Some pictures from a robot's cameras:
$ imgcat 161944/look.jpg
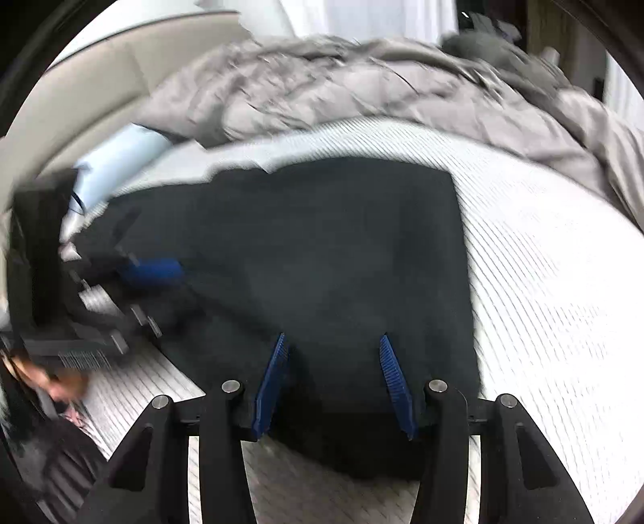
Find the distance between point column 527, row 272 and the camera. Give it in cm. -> 19.6
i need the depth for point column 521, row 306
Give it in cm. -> 17.3
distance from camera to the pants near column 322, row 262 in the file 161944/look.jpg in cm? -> 19.6
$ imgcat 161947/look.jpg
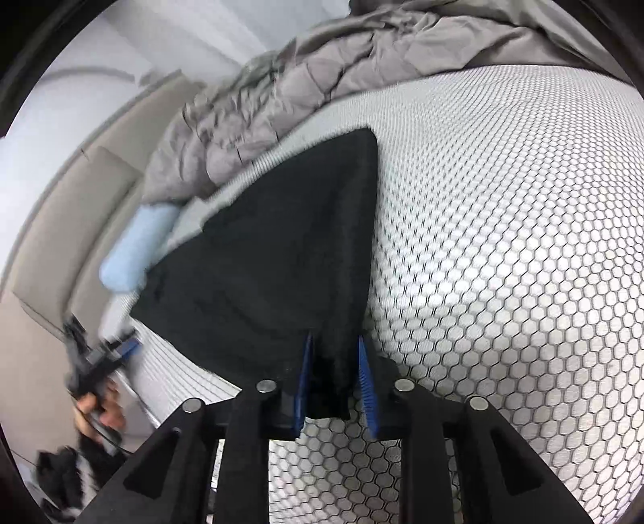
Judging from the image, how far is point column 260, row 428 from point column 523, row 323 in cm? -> 13.8
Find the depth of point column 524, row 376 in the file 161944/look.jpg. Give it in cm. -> 13.6
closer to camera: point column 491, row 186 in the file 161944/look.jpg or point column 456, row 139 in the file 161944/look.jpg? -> point column 491, row 186 in the file 161944/look.jpg
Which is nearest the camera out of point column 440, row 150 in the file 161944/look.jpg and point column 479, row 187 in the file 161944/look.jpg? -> point column 479, row 187 in the file 161944/look.jpg
